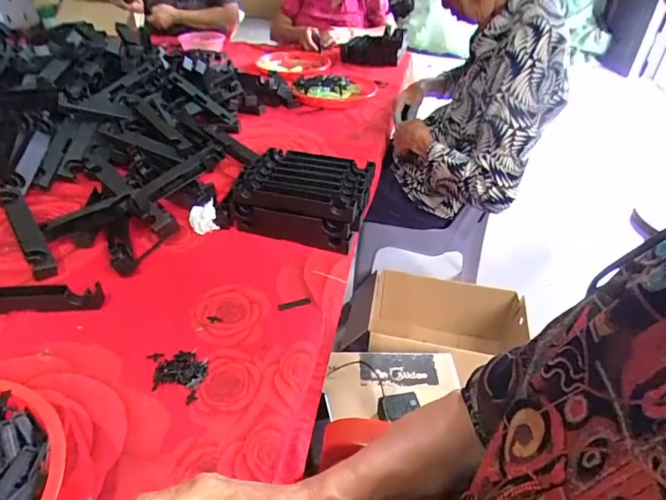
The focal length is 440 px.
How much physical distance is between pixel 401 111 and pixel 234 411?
2.835 ft

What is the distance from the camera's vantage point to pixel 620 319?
0.24 m

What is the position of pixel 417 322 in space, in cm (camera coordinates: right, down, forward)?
(24.7, 21.2, 127.1)

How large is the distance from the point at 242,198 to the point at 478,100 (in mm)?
516

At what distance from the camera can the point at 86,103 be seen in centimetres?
90.4

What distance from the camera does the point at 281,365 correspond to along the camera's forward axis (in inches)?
20.74

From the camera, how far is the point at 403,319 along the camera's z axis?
4.141ft

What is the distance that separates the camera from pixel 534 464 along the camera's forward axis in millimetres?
248

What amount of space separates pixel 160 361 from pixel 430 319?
888 mm

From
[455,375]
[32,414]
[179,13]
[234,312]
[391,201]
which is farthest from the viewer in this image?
[179,13]

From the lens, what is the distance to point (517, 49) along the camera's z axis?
2.553ft

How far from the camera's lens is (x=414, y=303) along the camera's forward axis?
4.024 ft

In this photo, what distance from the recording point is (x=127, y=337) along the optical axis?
0.56 metres

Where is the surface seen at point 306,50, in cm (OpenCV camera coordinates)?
(-9.4, -69.7, 153.5)

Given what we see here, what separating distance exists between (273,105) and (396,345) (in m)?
0.72

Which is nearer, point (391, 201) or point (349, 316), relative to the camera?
point (391, 201)

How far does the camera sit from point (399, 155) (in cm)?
106.8

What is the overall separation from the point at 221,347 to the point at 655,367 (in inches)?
17.64

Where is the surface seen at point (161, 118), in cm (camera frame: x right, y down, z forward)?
(-36.2, -27.8, 92.3)

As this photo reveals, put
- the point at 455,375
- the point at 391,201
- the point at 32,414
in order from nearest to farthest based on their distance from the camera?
the point at 32,414, the point at 455,375, the point at 391,201

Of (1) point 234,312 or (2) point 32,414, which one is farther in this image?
(1) point 234,312

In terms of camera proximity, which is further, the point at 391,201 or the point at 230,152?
the point at 391,201

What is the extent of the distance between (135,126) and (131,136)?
5.2 cm
